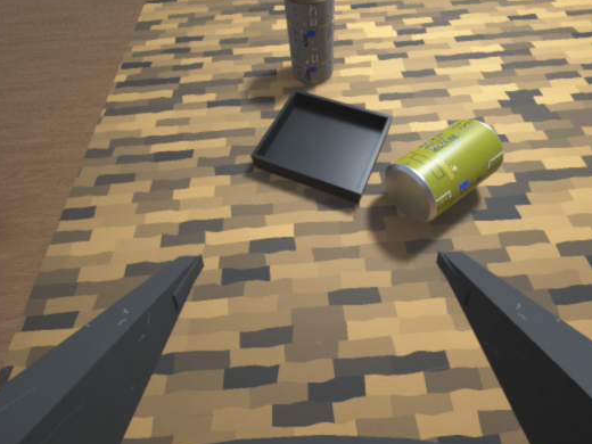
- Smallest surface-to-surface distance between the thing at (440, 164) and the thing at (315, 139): 0.018m
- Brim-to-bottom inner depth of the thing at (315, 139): 0.020m
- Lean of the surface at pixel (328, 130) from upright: 90°
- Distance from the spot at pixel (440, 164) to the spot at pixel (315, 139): 0.172m
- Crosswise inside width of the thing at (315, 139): 0.120m
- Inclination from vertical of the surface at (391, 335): 90°
